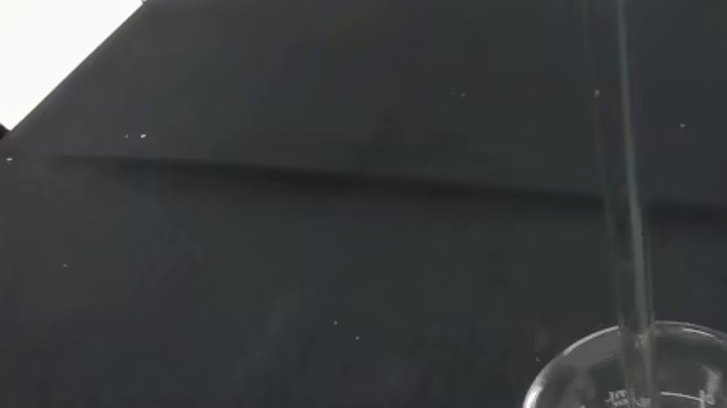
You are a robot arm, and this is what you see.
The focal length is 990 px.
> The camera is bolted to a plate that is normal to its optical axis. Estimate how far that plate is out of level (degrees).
52
